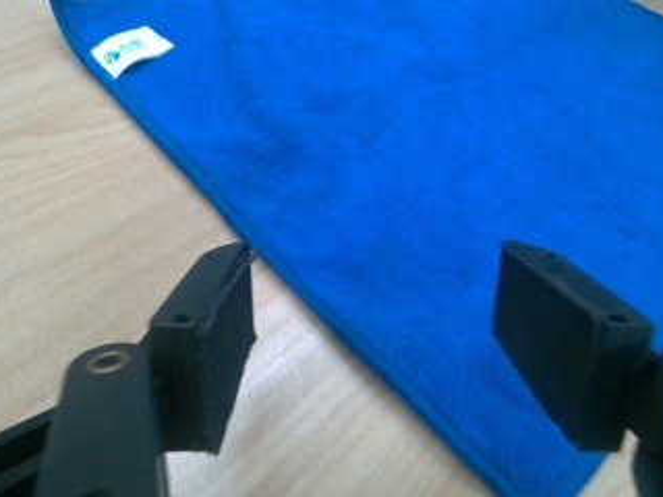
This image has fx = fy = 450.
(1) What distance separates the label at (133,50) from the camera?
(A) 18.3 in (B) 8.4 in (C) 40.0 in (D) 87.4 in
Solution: (B) 8.4 in
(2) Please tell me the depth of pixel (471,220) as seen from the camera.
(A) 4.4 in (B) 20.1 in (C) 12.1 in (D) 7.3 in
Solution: (D) 7.3 in
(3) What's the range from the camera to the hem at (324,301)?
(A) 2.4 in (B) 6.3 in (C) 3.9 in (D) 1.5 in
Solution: (B) 6.3 in
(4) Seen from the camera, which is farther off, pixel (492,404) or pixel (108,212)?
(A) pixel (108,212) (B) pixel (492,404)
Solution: (A) pixel (108,212)
